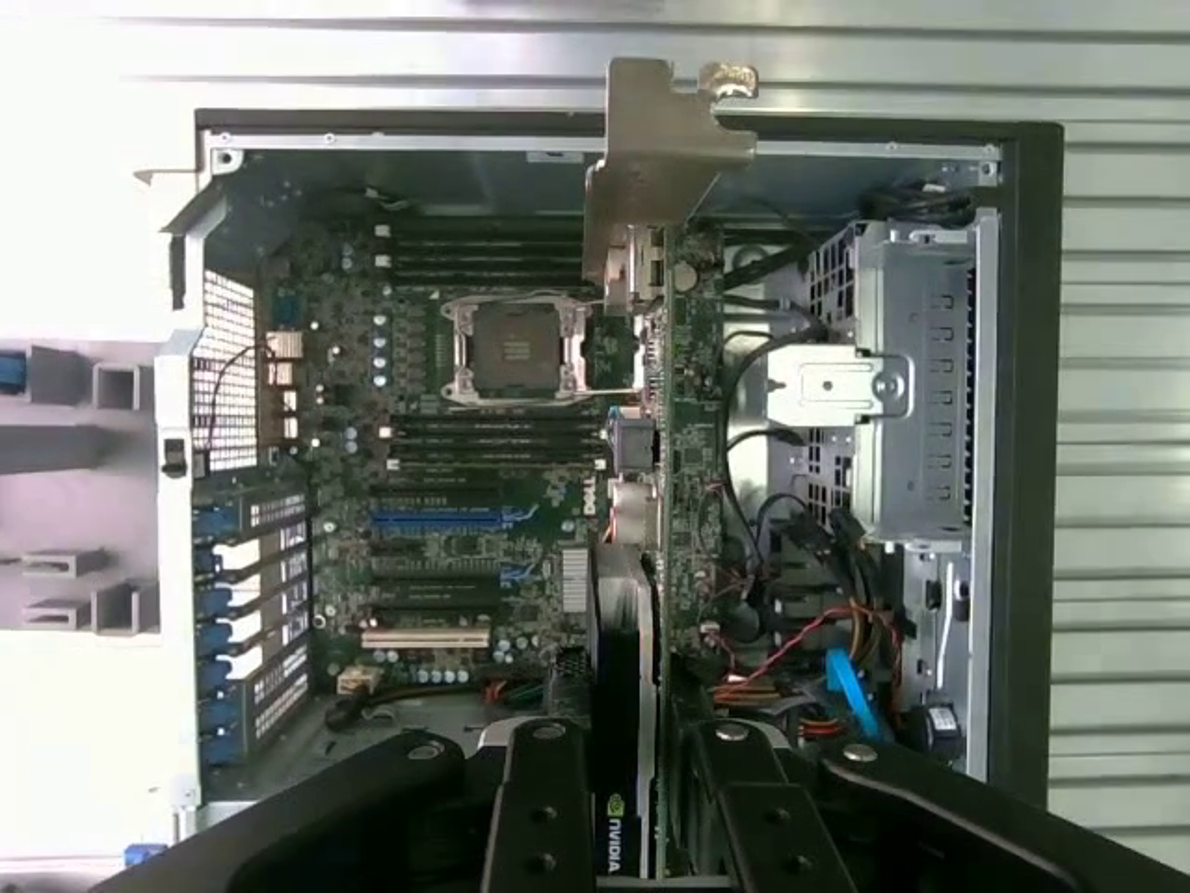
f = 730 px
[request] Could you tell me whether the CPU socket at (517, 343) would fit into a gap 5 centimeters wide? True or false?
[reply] False
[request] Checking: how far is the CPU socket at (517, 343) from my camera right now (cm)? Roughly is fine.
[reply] 50 centimeters
